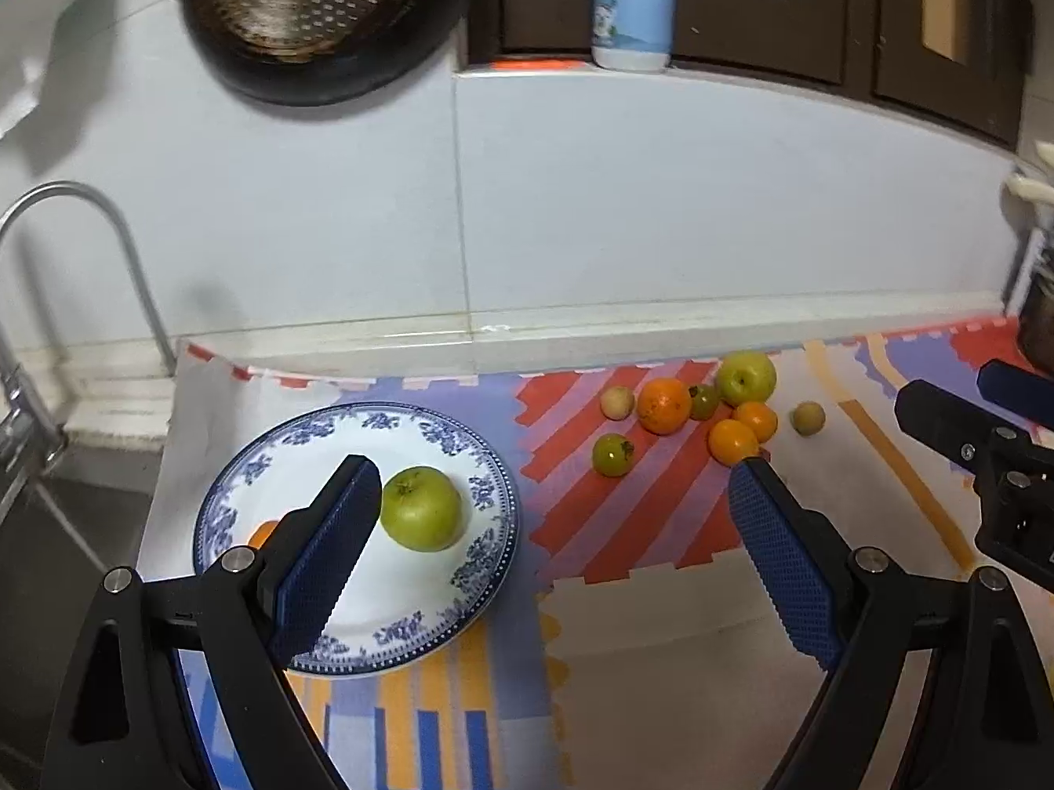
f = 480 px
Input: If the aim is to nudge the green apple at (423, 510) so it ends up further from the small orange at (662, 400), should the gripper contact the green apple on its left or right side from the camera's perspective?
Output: Right
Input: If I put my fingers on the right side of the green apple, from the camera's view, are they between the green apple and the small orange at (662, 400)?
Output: Yes
